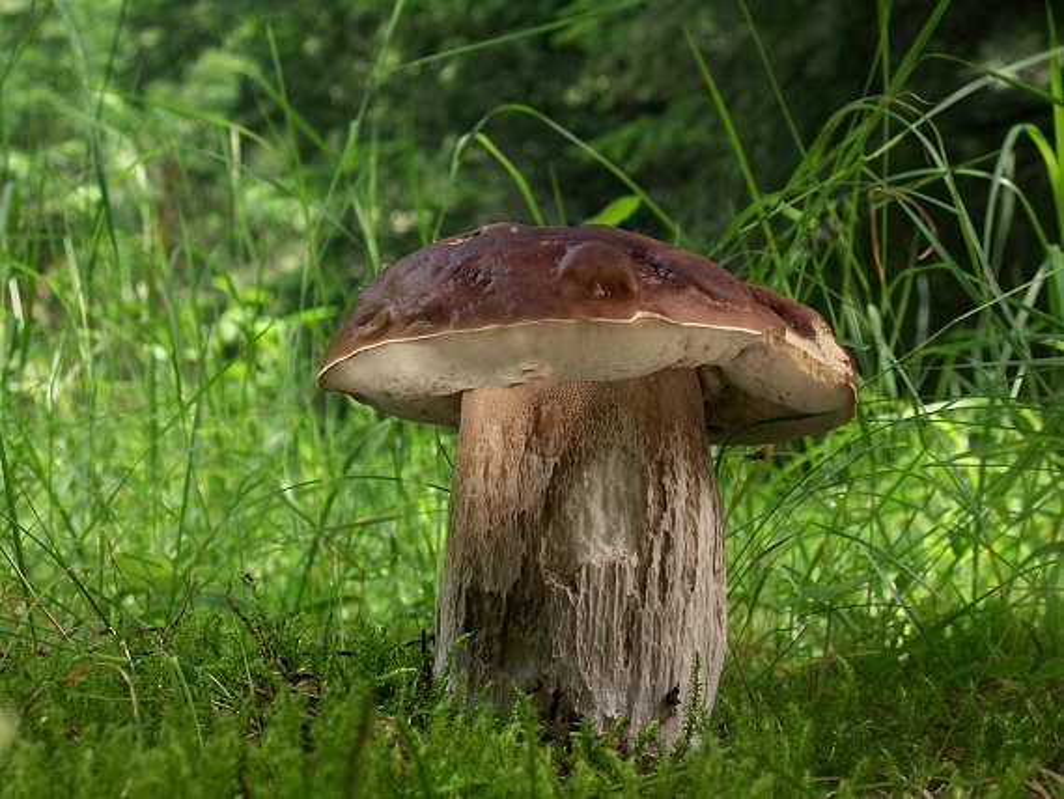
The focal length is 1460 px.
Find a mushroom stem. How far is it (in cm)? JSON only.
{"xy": [585, 553], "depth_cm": 41.6}
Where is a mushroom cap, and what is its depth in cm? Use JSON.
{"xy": [587, 331], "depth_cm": 37.7}
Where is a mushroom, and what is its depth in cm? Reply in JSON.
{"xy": [587, 452], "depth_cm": 42.3}
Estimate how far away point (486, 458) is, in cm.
43.2
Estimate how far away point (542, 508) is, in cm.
42.1
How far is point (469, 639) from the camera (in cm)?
42.5
